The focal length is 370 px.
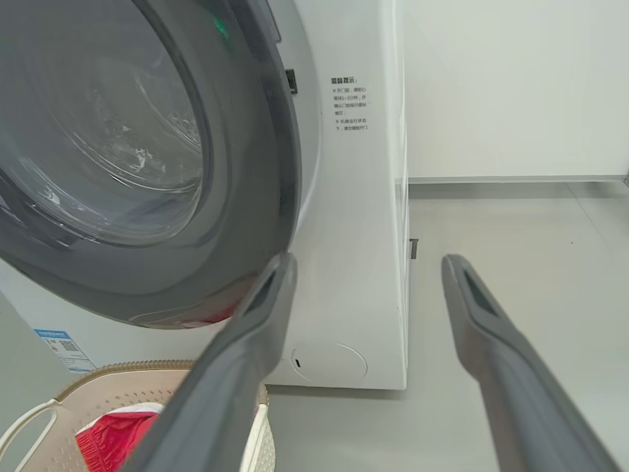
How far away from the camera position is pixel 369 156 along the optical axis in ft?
1.17

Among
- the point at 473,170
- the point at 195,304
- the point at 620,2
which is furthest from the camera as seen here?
the point at 473,170

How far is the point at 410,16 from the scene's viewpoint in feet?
2.77

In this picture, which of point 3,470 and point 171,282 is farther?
point 3,470

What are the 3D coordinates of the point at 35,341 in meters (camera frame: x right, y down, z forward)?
(-0.611, 0.233, 0.845)

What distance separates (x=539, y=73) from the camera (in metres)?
0.83

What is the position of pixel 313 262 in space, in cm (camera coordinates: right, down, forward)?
(-0.1, 3.2, 44.0)

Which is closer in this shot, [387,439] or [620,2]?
[387,439]

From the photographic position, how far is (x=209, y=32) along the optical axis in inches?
11.48

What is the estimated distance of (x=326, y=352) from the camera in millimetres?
529

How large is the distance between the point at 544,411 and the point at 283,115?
279mm

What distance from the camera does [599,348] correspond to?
568mm

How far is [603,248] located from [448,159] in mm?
441

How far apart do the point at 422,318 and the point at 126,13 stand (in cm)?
63.5

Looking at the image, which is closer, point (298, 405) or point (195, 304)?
point (195, 304)

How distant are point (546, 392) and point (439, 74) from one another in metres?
0.97

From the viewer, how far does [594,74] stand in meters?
0.80

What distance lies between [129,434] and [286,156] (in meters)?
0.40

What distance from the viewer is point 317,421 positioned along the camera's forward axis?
56.4 centimetres

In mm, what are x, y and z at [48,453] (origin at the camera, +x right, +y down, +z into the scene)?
(-338, 276, 473)

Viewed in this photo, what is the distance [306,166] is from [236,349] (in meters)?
0.32

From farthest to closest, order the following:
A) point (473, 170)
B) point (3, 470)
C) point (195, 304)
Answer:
1. point (473, 170)
2. point (3, 470)
3. point (195, 304)

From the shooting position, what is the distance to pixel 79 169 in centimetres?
49.1
